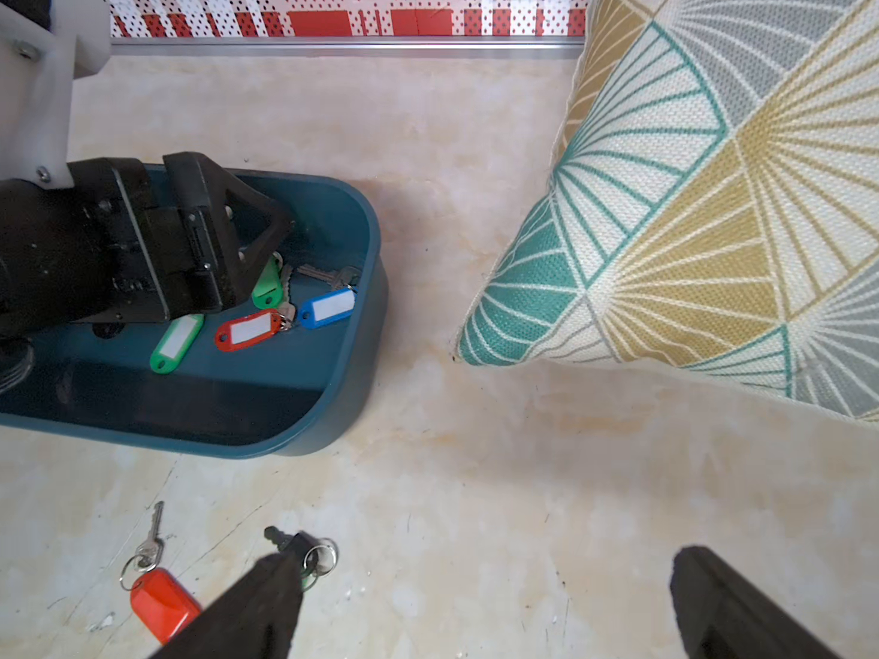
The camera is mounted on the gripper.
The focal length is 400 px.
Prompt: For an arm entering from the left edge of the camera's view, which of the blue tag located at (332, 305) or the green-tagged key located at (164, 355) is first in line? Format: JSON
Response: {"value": "the green-tagged key"}

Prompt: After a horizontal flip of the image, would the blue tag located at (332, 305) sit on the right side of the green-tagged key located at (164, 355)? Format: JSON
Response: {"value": "no"}

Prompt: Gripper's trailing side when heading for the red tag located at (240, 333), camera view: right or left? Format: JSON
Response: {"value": "right"}

